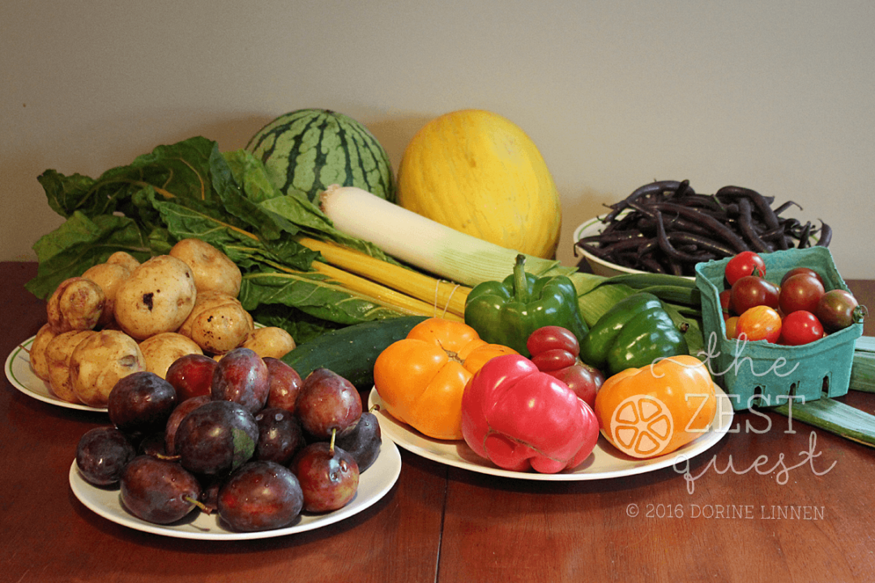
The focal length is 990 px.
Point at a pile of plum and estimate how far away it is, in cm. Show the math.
Position in the image: (231, 442)
Edge pixels: (78, 444), (381, 437)
Apparent size = √((381 - 78)² + (444 - 437)²) = 303 px
Actual size ≈ 18.1 cm
Depth = focal length · actual size / apparent size = 990 · 18.1 / 303 = 59.1 cm
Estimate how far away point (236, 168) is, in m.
0.961
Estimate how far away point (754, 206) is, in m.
0.945
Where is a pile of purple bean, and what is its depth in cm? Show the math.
Position in the image: (695, 227)
Edge pixels: (578, 241), (828, 226)
Apparent size = √((828 - 578)² + (241 - 226)²) = 250 px
Actual size ≈ 23.7 cm
Depth = focal length · actual size / apparent size = 990 · 23.7 / 250 = 93.9 cm
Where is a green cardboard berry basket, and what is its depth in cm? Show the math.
Position in the image: (773, 360)
Edge pixels: (696, 265), (841, 395)
Apparent size = √((841 - 696)² + (395 - 265)²) = 195 px
Actual size ≈ 14.2 cm
Depth = focal length · actual size / apparent size = 990 · 14.2 / 195 = 72.1 cm
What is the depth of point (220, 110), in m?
1.120
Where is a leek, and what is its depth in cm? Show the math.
Position in the image: (492, 257)
Edge pixels: (319, 206), (697, 316)
Apparent size = √((697 - 319)² + (316 - 206)²) = 394 px
Actual size ≈ 36.5 cm
Depth = focal length · actual size / apparent size = 990 · 36.5 / 394 = 91.7 cm
